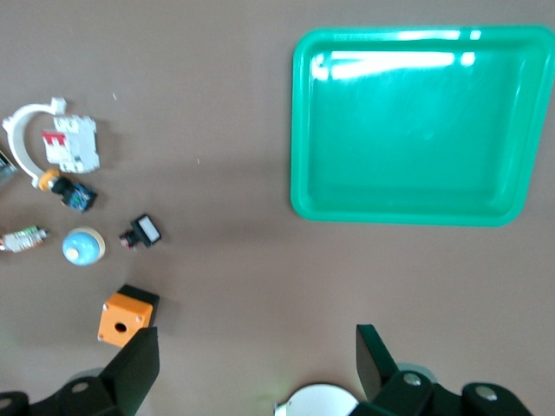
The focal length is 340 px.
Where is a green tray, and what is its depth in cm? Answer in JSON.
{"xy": [417, 121], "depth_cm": 47.9}
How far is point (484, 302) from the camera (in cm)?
55.1
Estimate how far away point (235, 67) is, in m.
0.480
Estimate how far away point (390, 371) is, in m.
0.113
